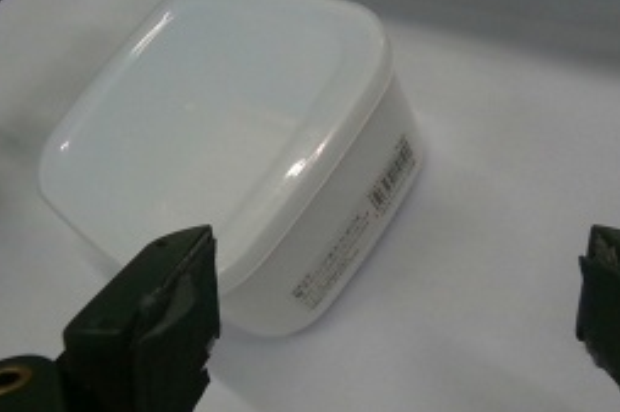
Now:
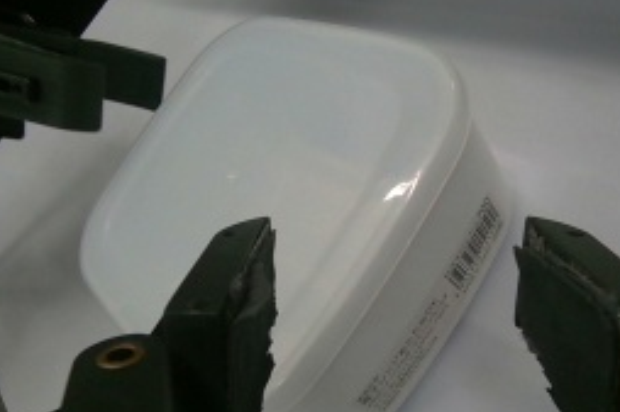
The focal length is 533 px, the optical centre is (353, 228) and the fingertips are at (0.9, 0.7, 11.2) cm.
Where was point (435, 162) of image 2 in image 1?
[360, 102]
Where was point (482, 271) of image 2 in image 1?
[398, 197]
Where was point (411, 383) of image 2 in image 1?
[338, 287]
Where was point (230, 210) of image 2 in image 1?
[184, 135]
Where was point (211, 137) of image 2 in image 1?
[166, 77]
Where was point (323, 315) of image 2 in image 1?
[257, 225]
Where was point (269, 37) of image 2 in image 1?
out of view
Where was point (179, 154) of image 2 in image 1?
[135, 90]
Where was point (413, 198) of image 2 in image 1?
[337, 134]
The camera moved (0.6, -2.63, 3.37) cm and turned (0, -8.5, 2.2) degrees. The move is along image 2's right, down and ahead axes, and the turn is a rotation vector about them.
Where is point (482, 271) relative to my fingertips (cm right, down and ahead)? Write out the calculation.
Same point in image 1: (398, 197)
Lens distortion: small
Without the rotation = (398, 197) rotated by (0, 8.5, -2.2) degrees = (478, 193)
Shift in y = 193 - 271 = -78 px
Pixels from centre = 193 - 228 = -35 px
Depth = (focal length * move down - pixels from centre * move ahead) / shift = (533 * (-2.63) - (-35) * 3.37) / (-78) = (-1401.79 - (-117.95)) / (-78) = -1283.84 / (-78) = 16.5 cm
Right of the camera = (x - centre x) * depth / focal length = (482 - 353) * 16.5 / 533 = 4.0 cm
Down from the camera = (y - centre y) * depth / focal length = (271 - 228) * 16.5 / 533 = 1.3 cm
From the fingertips = (right, down, depth) - fingertips = (4.0, 1.3, 16.5) - (0.9, 0.7, 11.2) = (3.1, 0.6, 5.3) cm
Is that point where the fingertips would close? no
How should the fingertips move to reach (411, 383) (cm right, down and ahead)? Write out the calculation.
Same point in image 1: (338, 287)
Lens distortion: small
Without the rotation = (338, 287) rotated by (0, 8.5, -2.2) degrees = (420, 286)
Shift in y = 286 - 383 = -97 px
Pixels from centre = 286 - 228 = 58 px
Depth = (focal length * move down - pixels from centre * move ahead) / shift = (533 * (-2.63) - 58 * 3.37) / (-97) = (-1401.79 - 195.46) / (-97) = -1597.25 / (-97) = 16.5 cm
Right of the camera = (x - centre x) * depth / focal length = (411 - 353) * 16.5 / 533 = 1.8 cm
Down from the camera = (y - centre y) * depth / focal length = (383 - 228) * 16.5 / 533 = 4.8 cm
From the fingertips = (right, down, depth) - fingertips = (1.8, 4.8, 16.5) - (0.9, 0.7, 11.2) = (0.9, 4.1, 5.3) cm
Is that point where the fingertips would close? no
